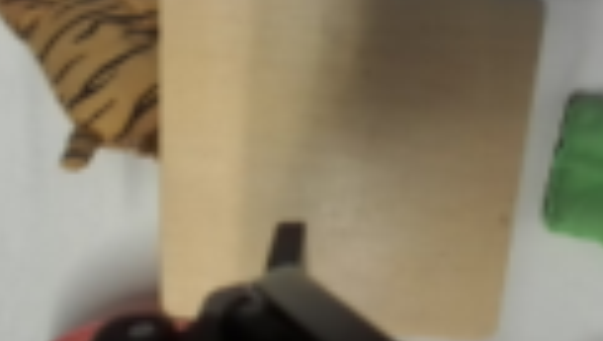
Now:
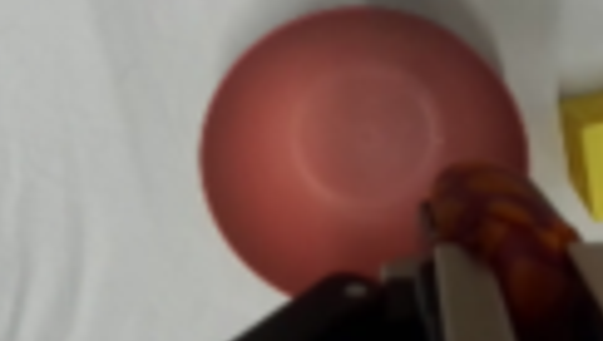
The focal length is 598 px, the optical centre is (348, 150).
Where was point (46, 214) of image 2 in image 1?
out of view
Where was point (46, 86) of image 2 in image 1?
out of view
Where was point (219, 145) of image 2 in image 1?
out of view
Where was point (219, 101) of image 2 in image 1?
out of view
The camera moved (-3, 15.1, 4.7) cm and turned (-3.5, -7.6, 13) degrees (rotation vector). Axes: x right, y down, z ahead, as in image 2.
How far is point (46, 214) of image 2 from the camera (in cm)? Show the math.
Match in image 1: out of view, so can't triangulate
Estimated depth ≈ 40.8 cm
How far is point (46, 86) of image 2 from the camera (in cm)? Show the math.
Match in image 1: out of view, so can't triangulate
Estimated depth ≈ 37.8 cm
